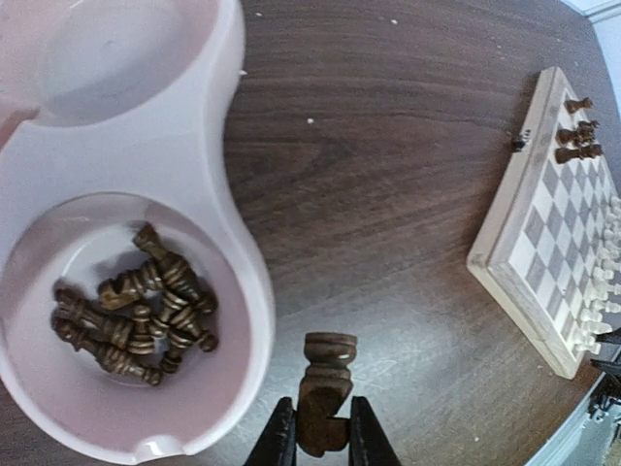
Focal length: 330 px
Prompt: Calculate the distance from the spot at pixel x=64, y=39 to the spot at pixel x=183, y=360.
1) 5.4 centimeters
2) 8.4 centimeters
3) 13.1 centimeters
4) 20.4 centimeters
Response: 4) 20.4 centimeters

Prompt: i need the depth for the spot at pixel x=499, y=356
1) 59.6 centimeters
2) 28.1 centimeters
Response: 2) 28.1 centimeters

Prompt: Camera distance of the spot at pixel x=64, y=39?
1) 27.3 centimeters
2) 12.5 centimeters
Response: 2) 12.5 centimeters

Prompt: Between the spot at pixel x=244, y=417 and the spot at pixel x=339, y=431, which is nearer the lens?
1) the spot at pixel x=244, y=417
2) the spot at pixel x=339, y=431
Response: 2) the spot at pixel x=339, y=431

Prompt: Where along the depth axis is the spot at pixel x=310, y=288, counting from the camera?
1) 20.2 centimeters
2) 34.2 centimeters
3) 58.0 centimeters
Response: 1) 20.2 centimeters

Prompt: Checking: how far is the spot at pixel x=601, y=255 from my camera right now?
1) 32.7 centimeters
2) 56.6 centimeters
3) 97.9 centimeters
4) 18.9 centimeters
Response: 1) 32.7 centimeters

Prompt: From the camera, how far is the spot at pixel x=183, y=360?
1) 16.6 centimeters
2) 9.5 centimeters
Response: 1) 16.6 centimeters

